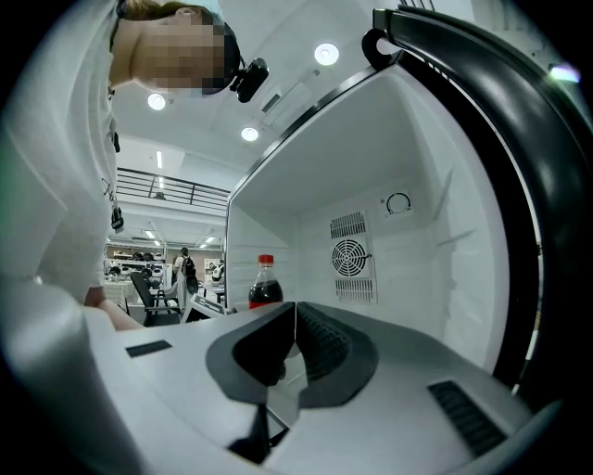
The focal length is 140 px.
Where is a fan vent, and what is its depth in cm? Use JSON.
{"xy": [350, 224], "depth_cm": 31.7}
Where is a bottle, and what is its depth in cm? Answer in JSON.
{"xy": [266, 290], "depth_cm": 22.7}
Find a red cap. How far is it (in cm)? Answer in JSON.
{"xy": [266, 258], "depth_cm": 24.3}
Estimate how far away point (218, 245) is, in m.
5.320
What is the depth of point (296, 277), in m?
0.421
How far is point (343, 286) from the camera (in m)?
0.315
